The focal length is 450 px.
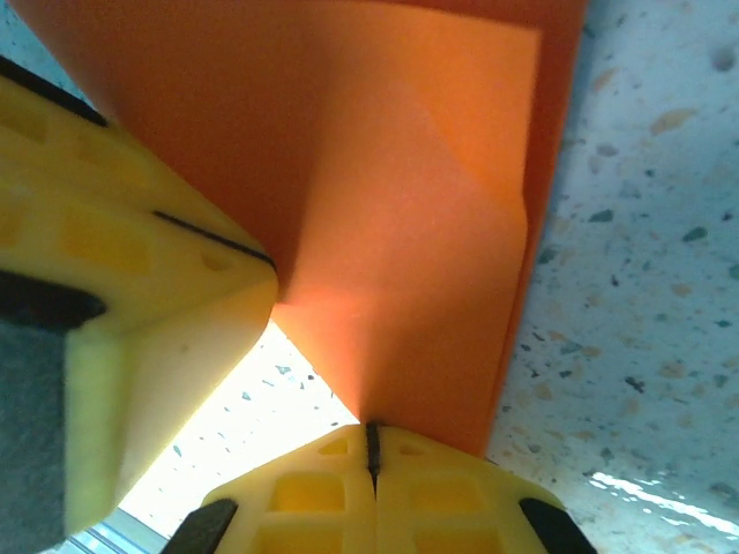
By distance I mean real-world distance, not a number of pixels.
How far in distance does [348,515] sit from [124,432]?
0.097 feet

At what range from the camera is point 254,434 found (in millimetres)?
114

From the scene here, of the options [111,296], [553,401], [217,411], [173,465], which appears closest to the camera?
[111,296]

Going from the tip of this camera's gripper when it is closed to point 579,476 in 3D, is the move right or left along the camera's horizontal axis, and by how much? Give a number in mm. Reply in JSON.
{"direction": "right", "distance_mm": 33}

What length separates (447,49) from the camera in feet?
0.178

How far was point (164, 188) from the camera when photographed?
6.7cm

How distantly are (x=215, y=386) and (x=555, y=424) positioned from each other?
54 millimetres

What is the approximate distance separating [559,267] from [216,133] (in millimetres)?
57

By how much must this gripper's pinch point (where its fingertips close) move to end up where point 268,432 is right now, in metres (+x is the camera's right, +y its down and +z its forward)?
(-0.027, 0.002, 0.018)

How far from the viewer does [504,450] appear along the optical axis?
79 mm

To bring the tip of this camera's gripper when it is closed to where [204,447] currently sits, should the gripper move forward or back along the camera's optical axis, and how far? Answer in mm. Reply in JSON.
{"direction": "forward", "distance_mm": 36}

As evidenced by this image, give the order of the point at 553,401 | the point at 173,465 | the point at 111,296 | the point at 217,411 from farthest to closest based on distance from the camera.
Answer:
1. the point at 173,465
2. the point at 217,411
3. the point at 553,401
4. the point at 111,296

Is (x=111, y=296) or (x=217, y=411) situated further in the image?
(x=217, y=411)

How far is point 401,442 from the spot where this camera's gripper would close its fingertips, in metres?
0.014

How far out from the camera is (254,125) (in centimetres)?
7.0

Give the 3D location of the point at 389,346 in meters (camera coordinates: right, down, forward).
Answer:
(0.003, 0.011, 0.078)

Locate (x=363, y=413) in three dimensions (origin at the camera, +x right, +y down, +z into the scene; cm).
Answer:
(-0.2, 2.6, 8.9)

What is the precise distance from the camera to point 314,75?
63 mm

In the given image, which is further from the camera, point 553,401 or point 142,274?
point 553,401

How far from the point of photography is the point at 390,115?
0.198ft

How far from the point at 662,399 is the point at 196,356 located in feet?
0.207

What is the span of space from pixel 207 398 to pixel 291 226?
0.030 metres

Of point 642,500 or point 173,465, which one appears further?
point 173,465

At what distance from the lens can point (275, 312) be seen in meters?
0.088

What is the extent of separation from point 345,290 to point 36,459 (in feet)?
0.151

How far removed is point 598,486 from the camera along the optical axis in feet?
0.240

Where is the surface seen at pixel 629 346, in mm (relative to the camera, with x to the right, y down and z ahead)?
(35, 9, 61)
